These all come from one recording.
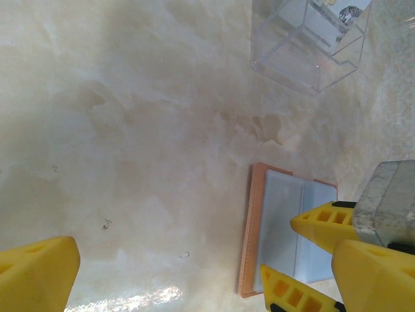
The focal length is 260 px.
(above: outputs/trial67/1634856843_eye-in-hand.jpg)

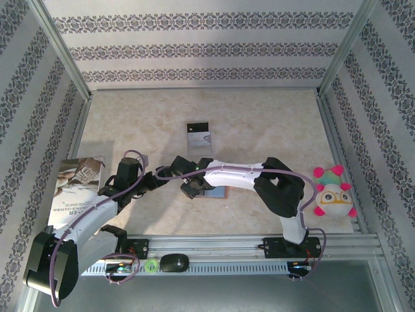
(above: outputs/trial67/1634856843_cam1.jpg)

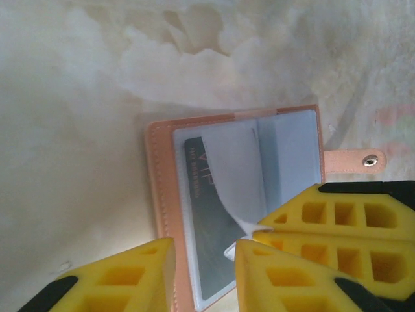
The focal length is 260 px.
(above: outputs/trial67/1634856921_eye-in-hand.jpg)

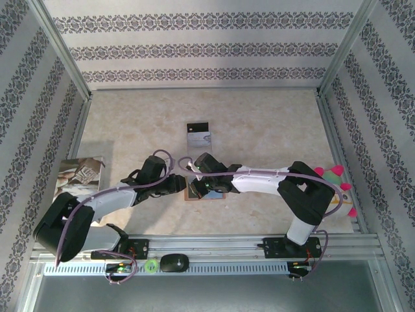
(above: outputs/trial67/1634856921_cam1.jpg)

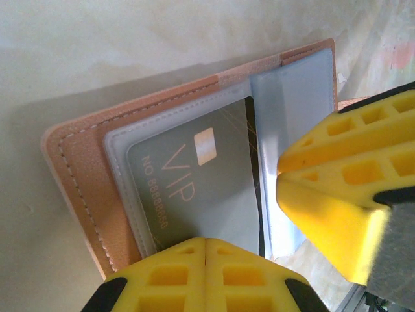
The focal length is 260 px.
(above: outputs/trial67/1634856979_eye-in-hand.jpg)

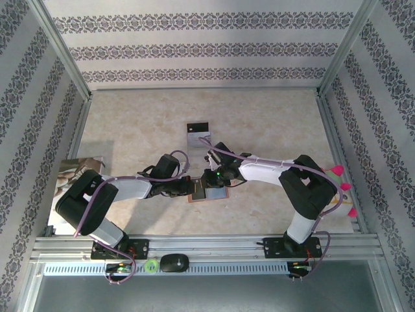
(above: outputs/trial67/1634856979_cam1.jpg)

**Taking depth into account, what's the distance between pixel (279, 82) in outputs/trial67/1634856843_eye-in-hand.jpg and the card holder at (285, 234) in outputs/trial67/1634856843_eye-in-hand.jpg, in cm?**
14

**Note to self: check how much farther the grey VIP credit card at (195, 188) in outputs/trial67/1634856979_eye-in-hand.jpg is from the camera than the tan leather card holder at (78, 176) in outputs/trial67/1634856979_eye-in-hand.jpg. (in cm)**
2

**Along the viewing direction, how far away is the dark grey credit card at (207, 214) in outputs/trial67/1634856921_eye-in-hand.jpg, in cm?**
14

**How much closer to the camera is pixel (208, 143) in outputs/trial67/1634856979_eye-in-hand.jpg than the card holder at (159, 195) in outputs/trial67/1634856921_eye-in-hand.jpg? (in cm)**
3

